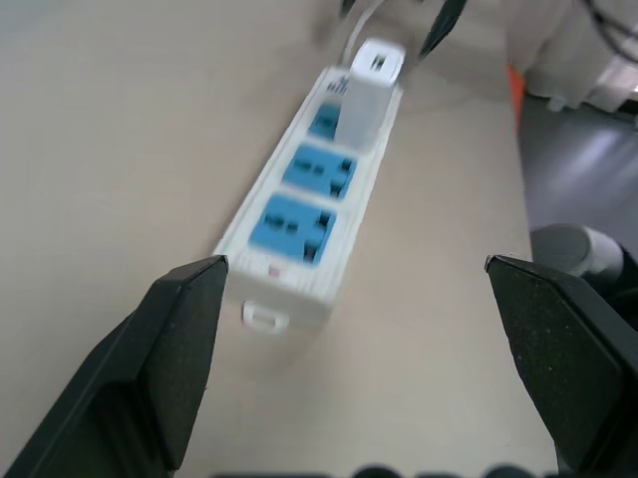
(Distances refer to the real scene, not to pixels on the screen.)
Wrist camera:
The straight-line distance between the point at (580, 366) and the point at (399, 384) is 0.13 m.
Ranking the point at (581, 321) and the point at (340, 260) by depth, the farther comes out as the point at (340, 260).
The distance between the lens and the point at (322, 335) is 0.20 m.
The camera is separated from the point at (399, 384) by 0.19 m.
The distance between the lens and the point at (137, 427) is 0.06 m.
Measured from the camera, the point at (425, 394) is 0.18 m away.
